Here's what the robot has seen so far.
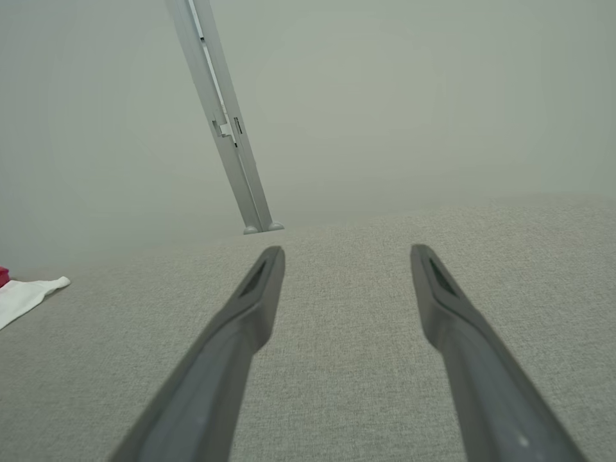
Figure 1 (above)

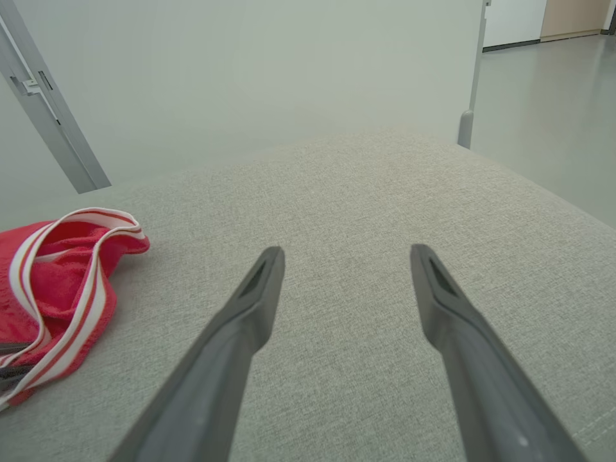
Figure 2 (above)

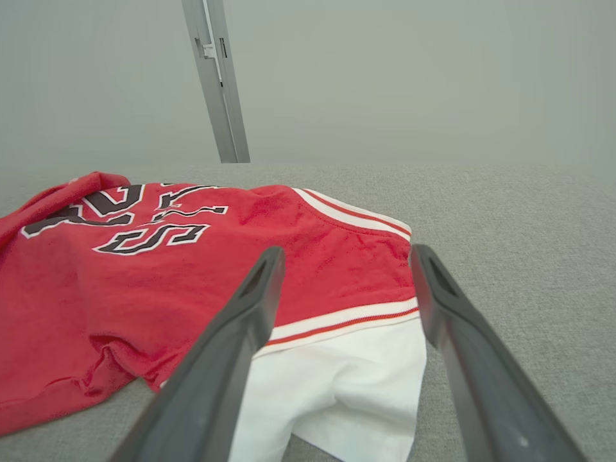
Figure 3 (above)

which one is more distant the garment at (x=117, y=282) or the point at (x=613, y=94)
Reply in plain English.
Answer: Depth comparison of the garment at (x=117, y=282) and the point at (x=613, y=94): the farther is the point at (x=613, y=94).
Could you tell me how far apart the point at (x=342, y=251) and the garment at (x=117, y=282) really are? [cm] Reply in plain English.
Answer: The estimated distance from the garment at (x=117, y=282) to the point at (x=342, y=251) is 14.4 centimeters.
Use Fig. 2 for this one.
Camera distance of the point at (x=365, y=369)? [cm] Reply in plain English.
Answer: From the lens, the point at (x=365, y=369) is about 19.2 centimeters away.
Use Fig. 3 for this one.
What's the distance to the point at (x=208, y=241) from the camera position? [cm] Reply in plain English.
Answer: Looking through the camera, the point at (x=208, y=241) is about 21.5 centimeters away.
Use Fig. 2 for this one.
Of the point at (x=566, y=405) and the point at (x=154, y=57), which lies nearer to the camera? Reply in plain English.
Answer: Between the point at (x=566, y=405) and the point at (x=154, y=57), the one that comes first in depth is the point at (x=566, y=405).
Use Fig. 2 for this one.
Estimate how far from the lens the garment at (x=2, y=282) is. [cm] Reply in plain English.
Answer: The garment at (x=2, y=282) sits 22.3 centimeters from the camera.
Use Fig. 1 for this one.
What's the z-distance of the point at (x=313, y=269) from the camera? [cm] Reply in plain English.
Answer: By my estimate, the point at (x=313, y=269) is 36.3 centimeters from the camera.
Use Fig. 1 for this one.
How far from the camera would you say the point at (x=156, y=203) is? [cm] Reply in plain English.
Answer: The point at (x=156, y=203) has a depth from the camera of 82.7 centimeters.
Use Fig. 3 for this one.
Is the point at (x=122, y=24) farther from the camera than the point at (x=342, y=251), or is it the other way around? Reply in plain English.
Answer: Between the point at (x=122, y=24) and the point at (x=342, y=251), the object deeper in the scene is the point at (x=122, y=24).
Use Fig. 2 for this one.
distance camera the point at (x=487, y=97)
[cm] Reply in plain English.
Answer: From where the picture was taken, the point at (x=487, y=97) is about 235.9 centimeters away.
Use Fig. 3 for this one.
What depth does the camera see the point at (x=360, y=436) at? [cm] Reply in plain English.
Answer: The distance between the lens and the point at (x=360, y=436) is 15.8 centimeters.
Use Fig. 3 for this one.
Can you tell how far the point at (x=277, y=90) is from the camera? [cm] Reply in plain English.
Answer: The range from the camera to the point at (x=277, y=90) is 68.2 centimeters.
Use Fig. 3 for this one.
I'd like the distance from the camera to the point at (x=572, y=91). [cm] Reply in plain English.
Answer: Along the camera's viewing axis, the point at (x=572, y=91) is 61.4 centimeters out.
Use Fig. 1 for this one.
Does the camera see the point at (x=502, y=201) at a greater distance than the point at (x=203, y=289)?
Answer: Yes
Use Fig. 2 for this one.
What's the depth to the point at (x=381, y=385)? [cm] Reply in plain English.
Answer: Measured from the camera, the point at (x=381, y=385) is 18.5 centimeters away.
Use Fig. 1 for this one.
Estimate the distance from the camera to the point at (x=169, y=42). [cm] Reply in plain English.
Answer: The distance from the camera to the point at (x=169, y=42) is 64.4 centimeters.
